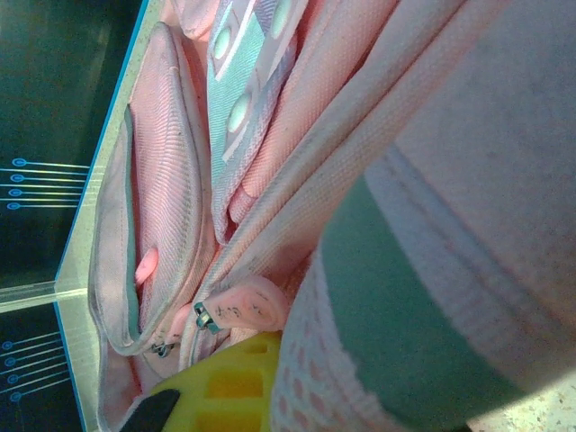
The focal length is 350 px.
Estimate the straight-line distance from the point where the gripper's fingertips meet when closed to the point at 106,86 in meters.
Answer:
0.53

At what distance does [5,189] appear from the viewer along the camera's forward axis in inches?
22.11

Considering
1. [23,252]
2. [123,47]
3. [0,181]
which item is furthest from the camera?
[23,252]

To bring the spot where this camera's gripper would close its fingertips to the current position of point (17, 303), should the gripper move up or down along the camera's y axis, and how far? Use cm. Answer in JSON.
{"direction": "down", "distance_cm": 15.5}

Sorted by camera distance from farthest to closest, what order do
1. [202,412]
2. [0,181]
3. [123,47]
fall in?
[0,181], [123,47], [202,412]

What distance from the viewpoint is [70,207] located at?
66.3 cm

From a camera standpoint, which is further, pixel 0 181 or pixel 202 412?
pixel 0 181

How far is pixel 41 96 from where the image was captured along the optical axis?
1.528 feet

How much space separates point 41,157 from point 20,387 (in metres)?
0.50

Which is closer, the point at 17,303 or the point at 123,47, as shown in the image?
the point at 123,47

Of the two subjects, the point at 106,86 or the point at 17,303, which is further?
the point at 17,303

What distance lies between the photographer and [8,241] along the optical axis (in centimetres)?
66.8

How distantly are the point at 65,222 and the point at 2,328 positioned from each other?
0.980 ft

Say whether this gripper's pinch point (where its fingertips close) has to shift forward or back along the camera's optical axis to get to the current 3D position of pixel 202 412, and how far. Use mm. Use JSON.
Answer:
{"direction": "back", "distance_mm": 35}

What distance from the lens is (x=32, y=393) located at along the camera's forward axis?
718 mm

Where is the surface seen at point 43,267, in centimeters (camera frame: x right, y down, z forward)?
(-55.6, 10.9, 78.9)

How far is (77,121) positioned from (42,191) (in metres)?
0.17

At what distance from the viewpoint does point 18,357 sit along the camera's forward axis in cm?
73.9

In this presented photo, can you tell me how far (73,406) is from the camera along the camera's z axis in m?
0.74

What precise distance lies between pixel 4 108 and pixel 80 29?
6.04 inches

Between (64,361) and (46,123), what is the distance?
54.8 cm

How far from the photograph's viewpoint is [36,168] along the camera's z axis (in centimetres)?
55.5

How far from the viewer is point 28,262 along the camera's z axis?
2.459 ft

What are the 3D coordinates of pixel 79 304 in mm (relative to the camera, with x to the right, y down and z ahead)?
(-397, 161, 661)

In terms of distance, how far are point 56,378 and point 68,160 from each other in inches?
19.45

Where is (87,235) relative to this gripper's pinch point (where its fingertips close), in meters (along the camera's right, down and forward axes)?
(-0.343, -0.008, 0.501)

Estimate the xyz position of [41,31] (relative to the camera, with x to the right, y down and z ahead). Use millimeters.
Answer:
(-286, -218, 403)
